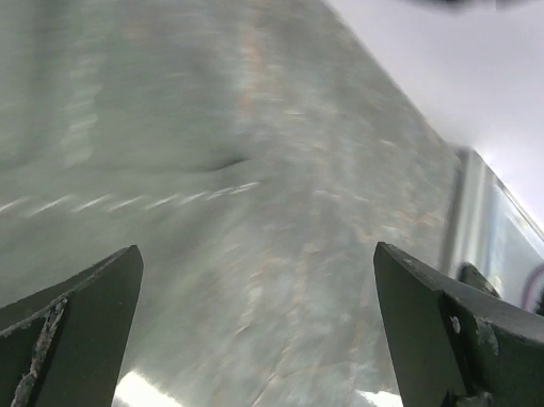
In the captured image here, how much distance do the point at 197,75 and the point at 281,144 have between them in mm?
92

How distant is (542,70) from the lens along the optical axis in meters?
0.504

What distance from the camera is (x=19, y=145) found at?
23.1 cm

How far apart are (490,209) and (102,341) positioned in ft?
1.908

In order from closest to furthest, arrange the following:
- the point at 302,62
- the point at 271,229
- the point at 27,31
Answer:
the point at 27,31 → the point at 271,229 → the point at 302,62

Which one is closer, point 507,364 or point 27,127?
point 507,364

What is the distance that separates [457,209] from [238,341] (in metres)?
0.363

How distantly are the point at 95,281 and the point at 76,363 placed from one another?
0.069 ft

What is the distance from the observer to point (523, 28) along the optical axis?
1.569 ft

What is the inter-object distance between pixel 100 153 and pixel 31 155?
0.039 metres

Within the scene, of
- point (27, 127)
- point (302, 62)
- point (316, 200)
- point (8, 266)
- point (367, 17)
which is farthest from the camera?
point (367, 17)

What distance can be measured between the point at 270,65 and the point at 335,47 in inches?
4.77

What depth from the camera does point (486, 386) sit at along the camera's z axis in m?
0.076

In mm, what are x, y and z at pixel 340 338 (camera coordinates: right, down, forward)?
(55, 108, 337)

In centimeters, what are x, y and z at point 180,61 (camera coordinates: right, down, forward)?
(-7.3, -11.4, 33.2)

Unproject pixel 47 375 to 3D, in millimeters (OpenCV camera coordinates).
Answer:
(-46, 35, 84)

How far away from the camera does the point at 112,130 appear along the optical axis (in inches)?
10.53

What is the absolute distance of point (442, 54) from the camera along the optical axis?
0.529m

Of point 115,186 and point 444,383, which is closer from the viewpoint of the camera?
point 444,383

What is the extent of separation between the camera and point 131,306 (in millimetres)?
138

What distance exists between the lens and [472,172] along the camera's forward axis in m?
0.584

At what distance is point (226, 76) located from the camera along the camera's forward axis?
1.172 ft

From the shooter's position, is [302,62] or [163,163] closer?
[163,163]
